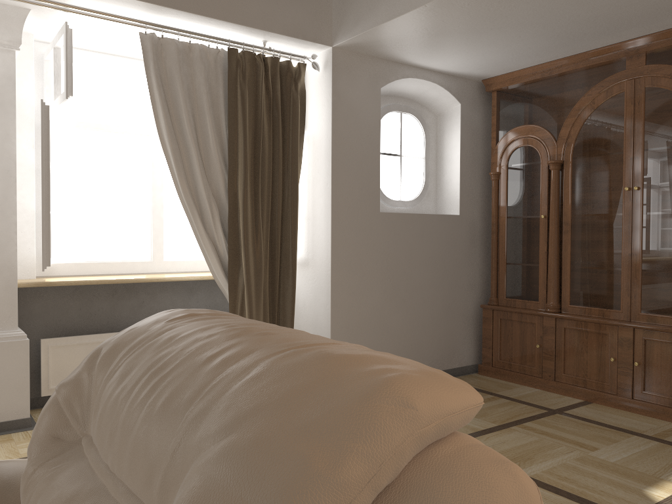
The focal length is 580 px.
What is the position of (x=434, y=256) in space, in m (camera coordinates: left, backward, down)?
(-0.73, -4.35, 0.04)

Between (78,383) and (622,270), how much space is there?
3.41 m

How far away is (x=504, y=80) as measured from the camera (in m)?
4.36

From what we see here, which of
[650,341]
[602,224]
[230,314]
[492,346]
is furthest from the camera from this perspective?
[492,346]

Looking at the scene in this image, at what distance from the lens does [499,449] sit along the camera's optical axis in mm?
2943

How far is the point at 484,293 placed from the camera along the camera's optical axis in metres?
4.69

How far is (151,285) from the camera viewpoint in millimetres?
4019

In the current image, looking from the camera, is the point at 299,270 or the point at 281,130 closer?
the point at 281,130

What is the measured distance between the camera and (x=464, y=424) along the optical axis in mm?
805

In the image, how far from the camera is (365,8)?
11.4 ft

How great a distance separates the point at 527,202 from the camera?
14.0 ft

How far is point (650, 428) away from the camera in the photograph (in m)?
3.29

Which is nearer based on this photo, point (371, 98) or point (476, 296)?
point (371, 98)

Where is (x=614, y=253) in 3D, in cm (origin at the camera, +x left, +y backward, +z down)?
(-179, -374, 1)

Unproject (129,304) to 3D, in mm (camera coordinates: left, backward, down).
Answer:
(1396, -3936, 353)

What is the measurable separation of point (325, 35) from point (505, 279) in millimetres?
2207

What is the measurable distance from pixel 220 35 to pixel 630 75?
2.56 meters

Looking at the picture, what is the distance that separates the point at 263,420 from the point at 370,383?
145 mm

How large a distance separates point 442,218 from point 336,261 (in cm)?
103

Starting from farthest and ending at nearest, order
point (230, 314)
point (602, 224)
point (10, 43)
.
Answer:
1. point (602, 224)
2. point (10, 43)
3. point (230, 314)

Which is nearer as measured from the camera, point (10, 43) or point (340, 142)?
point (10, 43)

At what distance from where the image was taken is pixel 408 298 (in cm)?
421

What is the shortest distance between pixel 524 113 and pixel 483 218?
866 mm
